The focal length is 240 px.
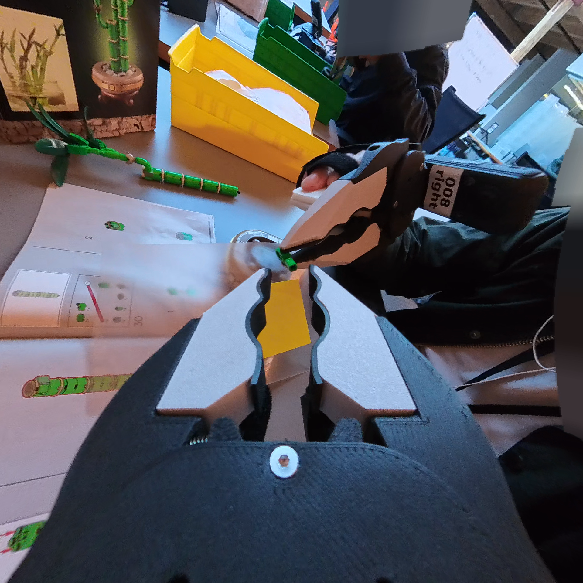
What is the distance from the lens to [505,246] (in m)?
0.347

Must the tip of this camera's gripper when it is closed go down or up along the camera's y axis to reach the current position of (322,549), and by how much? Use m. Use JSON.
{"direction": "down", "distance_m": 0.056}

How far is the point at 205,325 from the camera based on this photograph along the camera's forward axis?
91 millimetres

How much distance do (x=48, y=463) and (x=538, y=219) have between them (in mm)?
582

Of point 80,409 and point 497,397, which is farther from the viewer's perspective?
point 497,397

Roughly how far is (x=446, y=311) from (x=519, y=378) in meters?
0.119

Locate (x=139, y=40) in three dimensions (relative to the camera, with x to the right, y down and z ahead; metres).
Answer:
(-0.189, -0.311, 0.303)

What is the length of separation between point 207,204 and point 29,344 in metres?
0.264

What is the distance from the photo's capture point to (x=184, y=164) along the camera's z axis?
1.307ft

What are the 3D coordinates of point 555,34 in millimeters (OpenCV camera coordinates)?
(4779, -4647, 4427)

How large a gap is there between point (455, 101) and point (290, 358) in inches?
55.17

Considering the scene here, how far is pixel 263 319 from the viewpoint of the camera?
10.9cm

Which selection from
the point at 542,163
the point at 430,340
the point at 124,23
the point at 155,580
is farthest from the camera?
the point at 542,163

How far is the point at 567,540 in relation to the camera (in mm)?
220

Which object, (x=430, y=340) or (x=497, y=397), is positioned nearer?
(x=497, y=397)

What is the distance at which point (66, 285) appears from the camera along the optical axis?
21.2 cm

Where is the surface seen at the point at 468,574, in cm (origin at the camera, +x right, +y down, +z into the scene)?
(2.7, 4.3, 3.7)

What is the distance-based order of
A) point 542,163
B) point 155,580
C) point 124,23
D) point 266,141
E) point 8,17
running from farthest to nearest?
point 542,163 → point 266,141 → point 124,23 → point 8,17 → point 155,580

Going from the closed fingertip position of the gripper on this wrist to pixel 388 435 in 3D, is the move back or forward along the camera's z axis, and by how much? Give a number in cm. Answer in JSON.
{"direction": "back", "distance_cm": 9.5}

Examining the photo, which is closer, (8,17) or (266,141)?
(8,17)

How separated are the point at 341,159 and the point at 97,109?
0.345 metres

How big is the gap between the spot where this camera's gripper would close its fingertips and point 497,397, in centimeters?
34.3

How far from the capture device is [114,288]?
231mm

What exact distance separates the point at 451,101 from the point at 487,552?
5.045ft

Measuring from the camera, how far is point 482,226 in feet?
0.624

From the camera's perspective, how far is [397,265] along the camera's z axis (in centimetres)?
41.4

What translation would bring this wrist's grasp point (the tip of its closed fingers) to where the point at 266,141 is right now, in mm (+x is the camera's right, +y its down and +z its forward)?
(-46, -265, 304)
